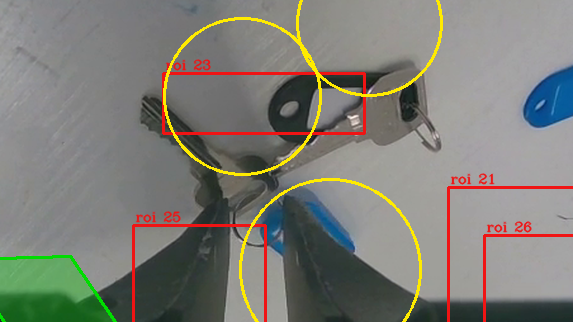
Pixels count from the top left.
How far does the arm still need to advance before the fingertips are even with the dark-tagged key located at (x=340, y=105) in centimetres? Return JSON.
{"answer_cm": 2.0}
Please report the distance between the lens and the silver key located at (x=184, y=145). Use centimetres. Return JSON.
{"answer_cm": 13.5}
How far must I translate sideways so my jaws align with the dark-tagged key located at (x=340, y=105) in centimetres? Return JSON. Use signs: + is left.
{"left_cm": -2.5}
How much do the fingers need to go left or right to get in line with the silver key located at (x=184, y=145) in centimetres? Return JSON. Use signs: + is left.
{"left_cm": 1.9}
